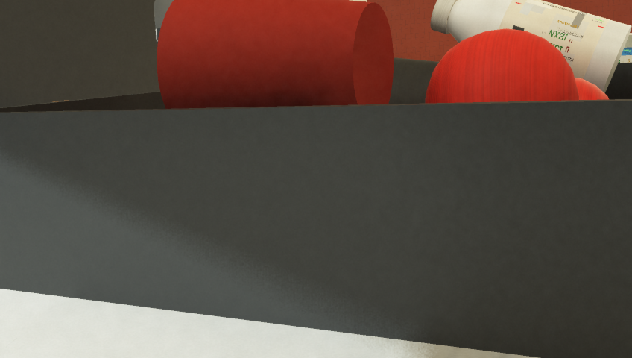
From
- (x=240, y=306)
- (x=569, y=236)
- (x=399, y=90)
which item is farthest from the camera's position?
(x=399, y=90)

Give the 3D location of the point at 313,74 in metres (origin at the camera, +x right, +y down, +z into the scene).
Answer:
(-0.001, -0.046, 0.299)

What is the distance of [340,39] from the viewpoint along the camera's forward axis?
0.294 m

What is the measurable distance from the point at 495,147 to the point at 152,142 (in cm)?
12.1

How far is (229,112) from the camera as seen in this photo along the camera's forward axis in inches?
9.00

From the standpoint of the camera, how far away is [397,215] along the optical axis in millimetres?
211

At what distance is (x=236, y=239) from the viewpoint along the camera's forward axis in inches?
9.32

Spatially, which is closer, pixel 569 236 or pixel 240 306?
pixel 569 236

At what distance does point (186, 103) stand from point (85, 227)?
0.085 m

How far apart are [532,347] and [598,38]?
336mm

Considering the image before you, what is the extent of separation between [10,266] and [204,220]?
10.3 cm

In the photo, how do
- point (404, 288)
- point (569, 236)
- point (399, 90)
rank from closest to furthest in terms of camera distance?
point (569, 236) → point (404, 288) → point (399, 90)

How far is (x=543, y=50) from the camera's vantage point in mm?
318

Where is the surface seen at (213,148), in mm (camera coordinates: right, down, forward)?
(-35, -10, 234)

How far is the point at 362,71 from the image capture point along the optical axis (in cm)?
30.4

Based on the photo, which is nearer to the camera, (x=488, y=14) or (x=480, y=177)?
(x=480, y=177)

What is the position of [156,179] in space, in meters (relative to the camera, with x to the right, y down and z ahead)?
(-0.058, 0.000, 0.246)

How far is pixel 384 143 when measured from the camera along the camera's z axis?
0.683 ft

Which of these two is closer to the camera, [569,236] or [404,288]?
[569,236]

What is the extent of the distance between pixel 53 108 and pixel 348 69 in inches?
6.17

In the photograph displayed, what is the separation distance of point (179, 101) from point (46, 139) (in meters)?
0.074

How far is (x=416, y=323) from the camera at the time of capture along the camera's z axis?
0.704 ft

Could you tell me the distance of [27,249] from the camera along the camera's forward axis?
0.280m
